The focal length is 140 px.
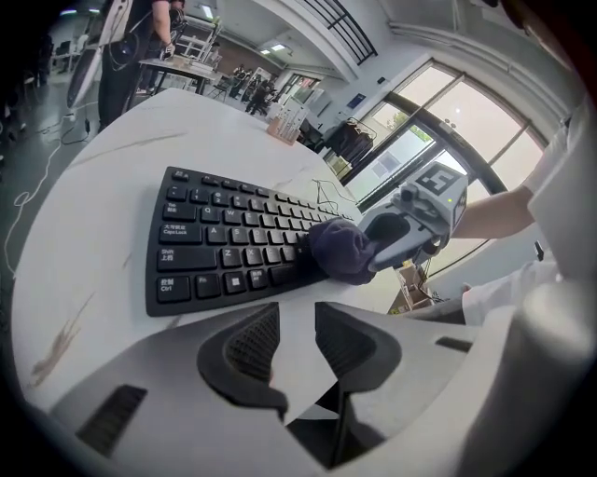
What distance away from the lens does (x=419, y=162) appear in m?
1.923

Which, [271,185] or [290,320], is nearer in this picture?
[290,320]

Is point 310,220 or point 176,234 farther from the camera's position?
point 310,220

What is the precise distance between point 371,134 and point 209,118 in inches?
125.00

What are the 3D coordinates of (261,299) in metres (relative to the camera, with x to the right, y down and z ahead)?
(-0.029, 0.055, 0.109)

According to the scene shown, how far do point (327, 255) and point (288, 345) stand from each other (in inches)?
3.60

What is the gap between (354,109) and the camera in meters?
2.499

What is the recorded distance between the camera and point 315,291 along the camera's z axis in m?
0.158

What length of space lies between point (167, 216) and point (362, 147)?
3.198m

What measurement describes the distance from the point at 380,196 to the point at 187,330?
308.4cm

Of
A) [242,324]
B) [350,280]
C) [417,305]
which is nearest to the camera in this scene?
[242,324]

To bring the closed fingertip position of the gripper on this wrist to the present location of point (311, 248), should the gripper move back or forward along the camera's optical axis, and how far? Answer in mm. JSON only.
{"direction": "forward", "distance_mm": 42}

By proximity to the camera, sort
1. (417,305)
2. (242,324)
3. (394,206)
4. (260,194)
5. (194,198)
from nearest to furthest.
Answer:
1. (242,324)
2. (194,198)
3. (260,194)
4. (394,206)
5. (417,305)

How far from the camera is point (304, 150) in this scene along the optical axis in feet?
1.770

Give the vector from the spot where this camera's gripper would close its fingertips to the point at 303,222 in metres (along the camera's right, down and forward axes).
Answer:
(0.001, -0.068, 0.062)

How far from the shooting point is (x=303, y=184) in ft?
1.001

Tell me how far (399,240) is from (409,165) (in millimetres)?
3041

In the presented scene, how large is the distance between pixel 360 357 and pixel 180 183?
17.2 cm

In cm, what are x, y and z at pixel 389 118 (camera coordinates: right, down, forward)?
(206.9, -257.0, 223.3)

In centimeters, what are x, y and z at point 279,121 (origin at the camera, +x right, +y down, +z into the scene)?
(-5.3, -35.4, 36.9)

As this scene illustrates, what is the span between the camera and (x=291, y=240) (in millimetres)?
140

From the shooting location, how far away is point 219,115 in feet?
0.875

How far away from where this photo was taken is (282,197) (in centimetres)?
17.1

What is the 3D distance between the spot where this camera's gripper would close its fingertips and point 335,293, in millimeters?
83

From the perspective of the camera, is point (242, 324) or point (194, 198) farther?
point (194, 198)

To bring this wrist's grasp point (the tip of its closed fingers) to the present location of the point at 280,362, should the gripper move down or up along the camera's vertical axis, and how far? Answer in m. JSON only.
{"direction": "down", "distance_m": 0.055}

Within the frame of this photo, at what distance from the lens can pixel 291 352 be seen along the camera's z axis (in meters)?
0.102
